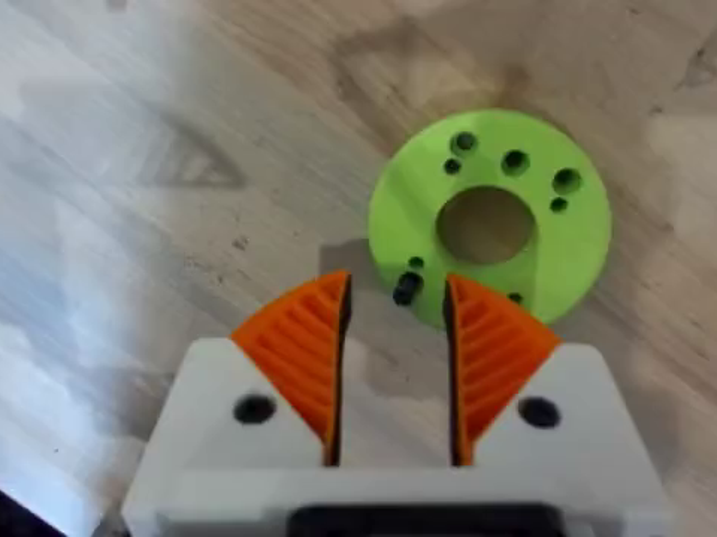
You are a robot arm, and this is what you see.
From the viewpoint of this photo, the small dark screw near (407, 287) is 21.5 centimeters away.
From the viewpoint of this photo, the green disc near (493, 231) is 21.8 centimeters away.
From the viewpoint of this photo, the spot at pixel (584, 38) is 18.7 centimeters away.
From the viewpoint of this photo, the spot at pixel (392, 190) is 19.9 centimeters away.
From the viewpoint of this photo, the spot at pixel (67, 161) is 25.2 centimeters away.
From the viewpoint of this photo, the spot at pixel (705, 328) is 21.4 centimeters away.
